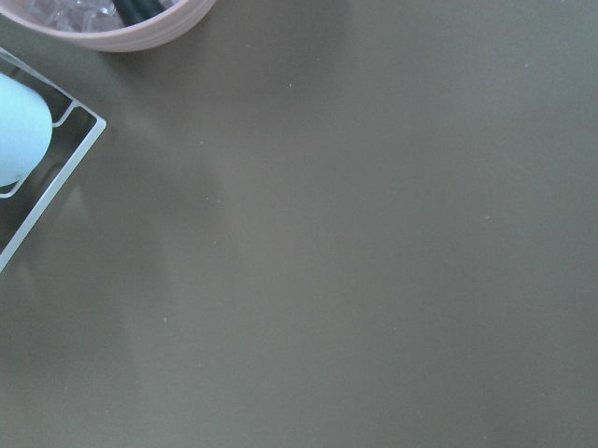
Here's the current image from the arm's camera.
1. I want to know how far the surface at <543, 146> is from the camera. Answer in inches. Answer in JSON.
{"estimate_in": 14.6}
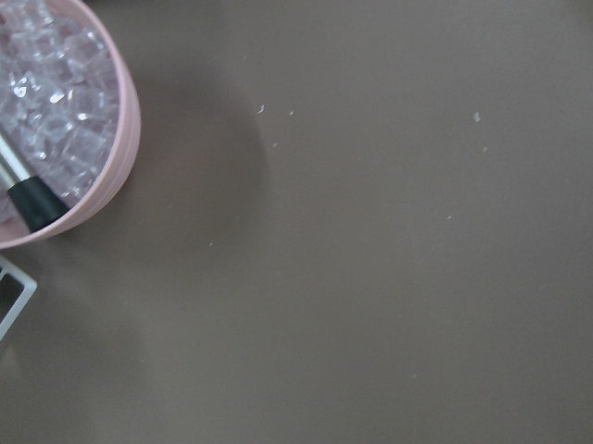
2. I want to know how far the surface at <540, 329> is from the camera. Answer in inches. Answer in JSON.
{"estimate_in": 13.8}
